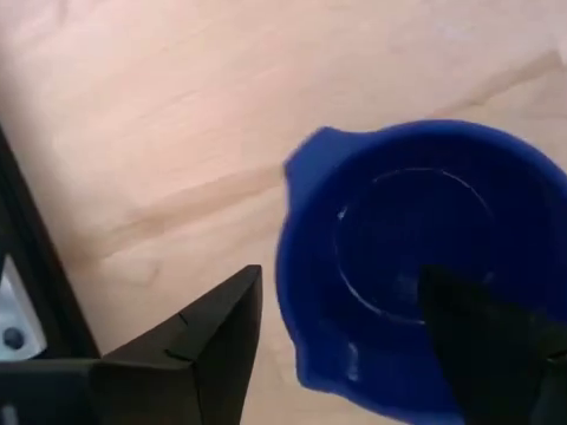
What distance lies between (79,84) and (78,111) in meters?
0.011

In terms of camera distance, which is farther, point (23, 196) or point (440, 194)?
point (23, 196)

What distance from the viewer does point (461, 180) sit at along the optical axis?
0.118m

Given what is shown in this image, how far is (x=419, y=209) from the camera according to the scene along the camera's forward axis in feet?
0.404

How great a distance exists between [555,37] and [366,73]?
0.192ft

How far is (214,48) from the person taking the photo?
0.142m

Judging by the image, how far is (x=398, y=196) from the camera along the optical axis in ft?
0.407

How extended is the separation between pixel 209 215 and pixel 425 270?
0.087 meters

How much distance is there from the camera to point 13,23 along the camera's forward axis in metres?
0.163

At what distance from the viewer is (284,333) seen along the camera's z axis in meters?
0.152

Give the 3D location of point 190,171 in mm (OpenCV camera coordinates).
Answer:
(-36, -16, 152)

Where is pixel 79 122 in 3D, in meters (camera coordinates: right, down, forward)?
(-0.084, -0.037, 0.162)

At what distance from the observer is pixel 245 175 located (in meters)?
0.146

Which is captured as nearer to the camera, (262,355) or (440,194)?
(440,194)

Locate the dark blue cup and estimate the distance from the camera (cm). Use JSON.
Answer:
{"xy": [402, 230], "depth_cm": 12.5}

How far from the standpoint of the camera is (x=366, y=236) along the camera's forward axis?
0.128 metres

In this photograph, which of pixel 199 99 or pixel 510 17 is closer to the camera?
pixel 510 17

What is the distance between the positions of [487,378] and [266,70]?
11.6 centimetres
